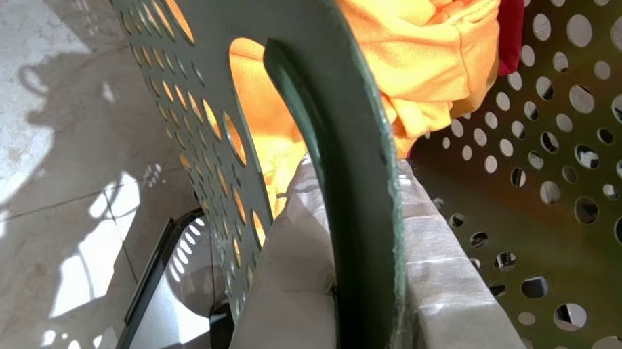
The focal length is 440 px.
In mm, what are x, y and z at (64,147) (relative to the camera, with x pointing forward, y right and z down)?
(652, -365, -40)

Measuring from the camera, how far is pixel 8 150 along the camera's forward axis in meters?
0.622

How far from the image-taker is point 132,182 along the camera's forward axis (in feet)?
2.258

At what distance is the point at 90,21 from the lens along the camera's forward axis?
67.7 cm

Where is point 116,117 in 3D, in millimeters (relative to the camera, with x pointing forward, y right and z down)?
(685, -302, -89)

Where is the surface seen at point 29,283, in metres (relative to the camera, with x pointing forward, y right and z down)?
(0.622, -0.405, 0.157)

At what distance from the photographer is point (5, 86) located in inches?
24.64

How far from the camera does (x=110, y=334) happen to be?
0.663 metres

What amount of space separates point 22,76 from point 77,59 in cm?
7.9

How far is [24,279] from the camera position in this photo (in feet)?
2.032

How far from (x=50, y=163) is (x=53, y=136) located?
3.9cm

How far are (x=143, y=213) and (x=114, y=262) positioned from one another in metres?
0.086

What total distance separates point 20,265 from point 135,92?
30.5 cm

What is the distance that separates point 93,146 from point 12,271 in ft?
0.689

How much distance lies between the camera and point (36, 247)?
2.063ft

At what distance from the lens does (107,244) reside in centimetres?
66.8

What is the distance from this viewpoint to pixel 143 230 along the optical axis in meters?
0.691
